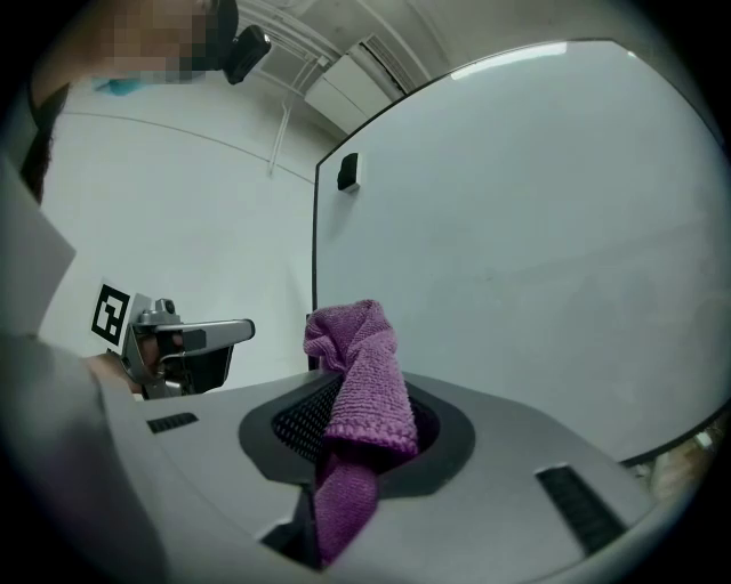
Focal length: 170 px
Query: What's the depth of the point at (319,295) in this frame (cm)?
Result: 45.7 centimetres
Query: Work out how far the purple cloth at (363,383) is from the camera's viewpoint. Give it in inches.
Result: 2.6 inches
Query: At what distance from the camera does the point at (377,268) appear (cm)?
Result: 34.4 centimetres
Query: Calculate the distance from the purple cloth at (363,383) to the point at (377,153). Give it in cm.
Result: 50.3 centimetres
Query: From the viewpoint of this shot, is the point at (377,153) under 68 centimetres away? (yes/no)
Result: Yes
